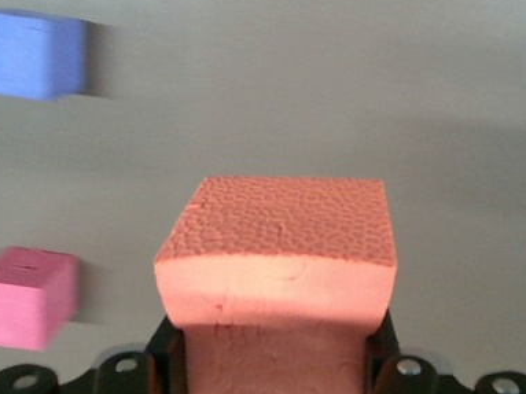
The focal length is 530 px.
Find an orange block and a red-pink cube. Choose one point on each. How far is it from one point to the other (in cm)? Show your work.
Orange block: at (278, 272), depth ~ 13.3 cm
Red-pink cube: at (22, 297), depth ~ 42.8 cm
Offset in the image plane ~ 24.7 cm
Depth offset = 42.8 - 13.3 = 29.5 cm
Straight-line distance = sqrt(offset in the image plane**2 + depth offset**2) = sqrt(24.7**2 + 29.5**2) = 38.5 cm
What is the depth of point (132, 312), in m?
0.494
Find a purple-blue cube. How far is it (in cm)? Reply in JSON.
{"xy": [22, 54], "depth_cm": 38.0}
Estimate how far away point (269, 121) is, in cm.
44.8
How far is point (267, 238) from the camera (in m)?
0.142
